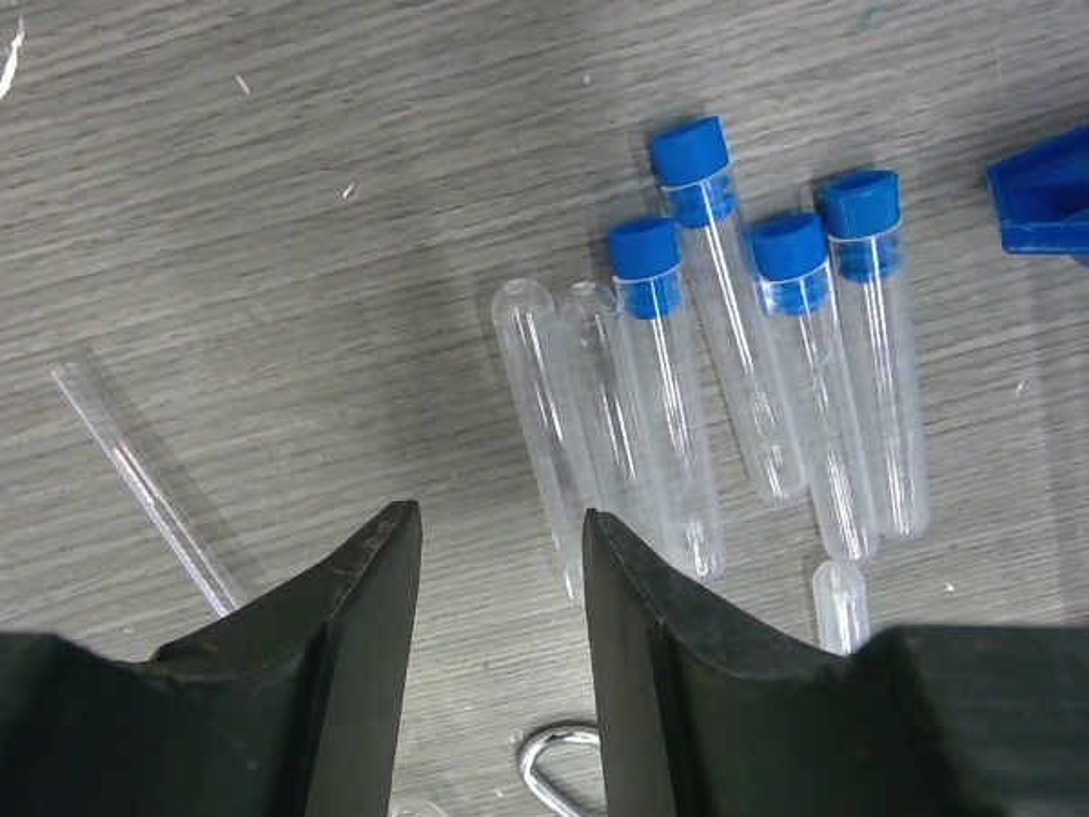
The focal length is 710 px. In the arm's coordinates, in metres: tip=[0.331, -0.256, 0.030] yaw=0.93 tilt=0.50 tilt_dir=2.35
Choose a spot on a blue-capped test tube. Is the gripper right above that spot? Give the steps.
Blue-capped test tube: at (692, 158)
Going straight down, the gripper lands at: (493, 489)
Gap right in the picture ≈ 0.034 m
Gap up in the picture ≈ 0.072 m
Picture right, in the arm's axes = (cos(yaw), sin(yaw)) = (cos(0.93), sin(0.93)) = (0.598, 0.802)
Picture up, in the arm's axes = (-sin(yaw), cos(yaw)) = (-0.802, 0.598)
Move = gap right * picture right + gap up * picture up = 0.034 * (0.598, 0.802) + 0.072 * (-0.802, 0.598) = (-0.037, 0.070) m
Goal = tip + move = (0.331, -0.256) + (-0.037, 0.070) = (0.294, -0.186) m
Distance to move = sqrt((-0.037)^2 + 0.070^2) = 0.079 m
Lined up (within 0.02 m)? 0.079 >= 0.02, so no
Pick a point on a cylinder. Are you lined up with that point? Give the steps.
Cylinder: at (861, 200)
Going straight down, the gripper lands at: (493, 489)
Gap right in the picture ≈ 0.066 m
Gap up in the picture ≈ 0.065 m
Picture right, in the arm's axes = (cos(yaw), sin(yaw)) = (cos(0.93), sin(0.93)) = (0.598, 0.802)
Picture up, in the arm's axes = (-sin(yaw), cos(yaw)) = (-0.802, 0.598)
Move = gap right * picture right + gap up * picture up = 0.066 * (0.598, 0.802) + 0.065 * (-0.802, 0.598) = (-0.013, 0.092) m
Goal = tip + move = (0.331, -0.256) + (-0.013, 0.092) = (0.318, -0.164) m
Distance to move = sqrt((-0.013)^2 + 0.092^2) = 0.093 m
Lined up (within 0.02 m)? 0.093 >= 0.02, so no
